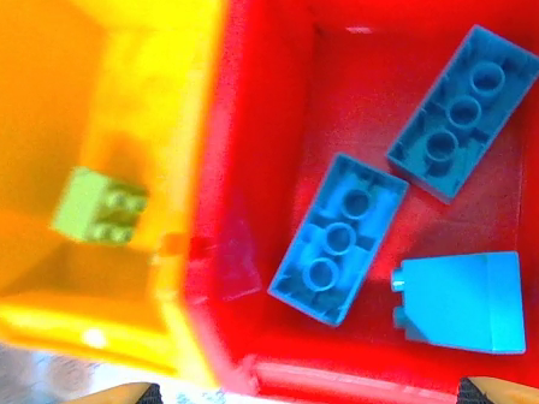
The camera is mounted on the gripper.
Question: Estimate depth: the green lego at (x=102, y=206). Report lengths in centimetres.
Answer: Around 21.0 centimetres

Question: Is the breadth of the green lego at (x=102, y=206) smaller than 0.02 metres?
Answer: No

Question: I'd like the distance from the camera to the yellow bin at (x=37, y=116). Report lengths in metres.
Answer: Around 0.218 metres

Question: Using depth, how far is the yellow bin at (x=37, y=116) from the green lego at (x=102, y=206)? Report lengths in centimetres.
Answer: Around 5.6 centimetres

